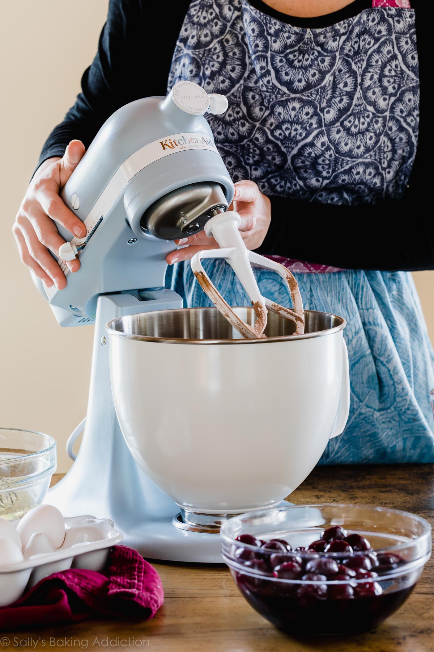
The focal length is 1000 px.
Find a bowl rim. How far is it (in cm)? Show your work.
Position in the image: (214, 341)
Opposite edges: (105, 329), (343, 329)
Apparent span = 343 − 105 = 238 px
Physical span ≈ 21.1 cm
Depth = focal length × physical span ÷ apparent span = 1000 × 21.1 ÷ 238 = 88.7 cm
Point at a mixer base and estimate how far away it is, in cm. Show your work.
Position in the image: (117, 465)
Opposite edges: (97, 299), (140, 554)
Apparent span = √((140 − 97)² + (554 − 299)²) = 259 px
Physical span ≈ 25.9 cm
Depth = focal length × physical span ÷ apparent span = 1000 × 25.9 ÷ 259 = 100.0 cm
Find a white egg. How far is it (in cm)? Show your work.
Position in the image: (43, 525)
Opposite edges: (17, 524), (64, 526)
Apparent span = √((64 − 17)² + (526 − 524)²) = 47 px
Physical span ≈ 4.1 cm
Depth = focal length × physical span ÷ apparent span = 1000 × 4.1 ÷ 47 = 87.2 cm
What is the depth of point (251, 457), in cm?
88.3
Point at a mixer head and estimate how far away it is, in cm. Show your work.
Position in the image: (140, 198)
Opposite edges: (64, 325), (202, 88)
Apparent span = √((202 − 64)² + (325 − 88)²) = 274 px
Physical span ≈ 26.1 cm
Depth = focal length × physical span ÷ apparent span = 1000 × 26.1 ÷ 274 = 95.3 cm
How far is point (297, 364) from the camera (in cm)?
87.6
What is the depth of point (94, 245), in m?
1.007
